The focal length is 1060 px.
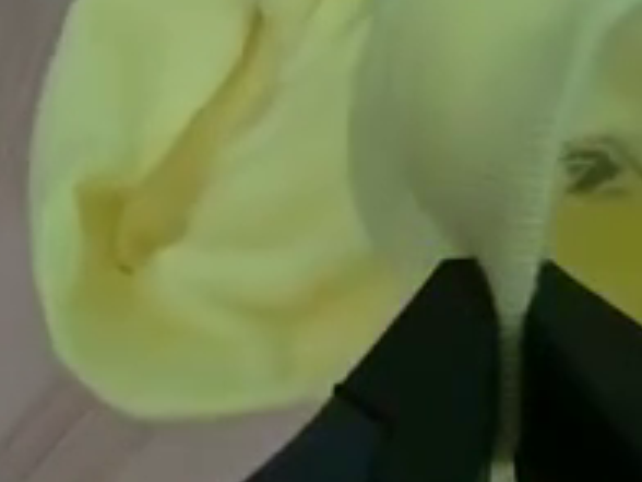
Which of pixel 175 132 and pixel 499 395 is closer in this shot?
pixel 499 395

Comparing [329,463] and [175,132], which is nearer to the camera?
[329,463]

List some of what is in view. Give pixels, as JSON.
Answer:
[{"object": "yellow T-shirt", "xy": [479, 139]}]

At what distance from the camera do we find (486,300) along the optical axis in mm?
94

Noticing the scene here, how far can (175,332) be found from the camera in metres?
0.207

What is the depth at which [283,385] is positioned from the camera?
212 millimetres

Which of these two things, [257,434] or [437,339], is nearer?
[437,339]

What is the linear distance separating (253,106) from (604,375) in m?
0.131

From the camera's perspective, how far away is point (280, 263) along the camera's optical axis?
0.200 meters

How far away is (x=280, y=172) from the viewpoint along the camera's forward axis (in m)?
0.195

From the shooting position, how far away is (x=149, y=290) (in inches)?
8.07

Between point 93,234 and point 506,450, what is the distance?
125mm

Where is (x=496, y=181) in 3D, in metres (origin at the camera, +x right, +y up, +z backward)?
(0.016, 0.005, -0.097)

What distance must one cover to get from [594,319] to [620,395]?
15 millimetres

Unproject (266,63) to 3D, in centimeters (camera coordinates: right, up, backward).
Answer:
(-1.0, 3.3, -19.7)

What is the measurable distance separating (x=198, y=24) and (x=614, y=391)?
0.455 feet

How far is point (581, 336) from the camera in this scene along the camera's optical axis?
0.086 m

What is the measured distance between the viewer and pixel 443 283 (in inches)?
3.84
